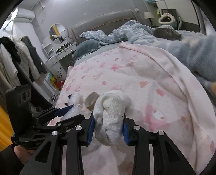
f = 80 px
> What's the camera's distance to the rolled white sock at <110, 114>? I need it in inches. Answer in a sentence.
The estimated depth of the rolled white sock at <110, 114> from the camera is 3.6 in.
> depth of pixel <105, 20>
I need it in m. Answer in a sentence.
Relative to the camera, pixel <105, 20> sits at a depth of 1.268 m.
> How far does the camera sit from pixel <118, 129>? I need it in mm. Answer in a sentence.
Pixel <118, 129> appears at a camera distance of 90 mm.
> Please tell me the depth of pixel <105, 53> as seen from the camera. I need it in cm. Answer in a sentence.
From the viewpoint of this photo, pixel <105, 53> is 61.0 cm away.
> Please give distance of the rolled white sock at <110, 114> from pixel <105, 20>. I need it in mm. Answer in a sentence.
From the rolled white sock at <110, 114> to pixel <105, 20> it is 1892 mm.
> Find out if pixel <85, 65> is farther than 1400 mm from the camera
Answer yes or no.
no
